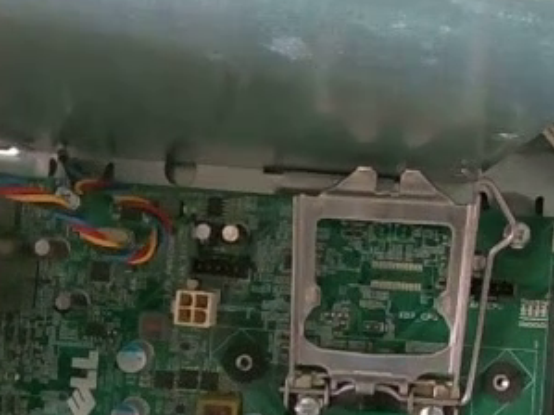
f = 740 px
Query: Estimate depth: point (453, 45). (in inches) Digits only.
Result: 3.7
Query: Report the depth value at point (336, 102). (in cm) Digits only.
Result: 13.3
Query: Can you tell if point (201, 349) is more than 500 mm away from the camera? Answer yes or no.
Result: no
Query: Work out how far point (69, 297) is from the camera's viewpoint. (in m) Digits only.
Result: 0.217
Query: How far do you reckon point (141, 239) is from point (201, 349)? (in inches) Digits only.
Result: 1.4
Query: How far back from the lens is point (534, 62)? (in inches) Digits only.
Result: 3.8
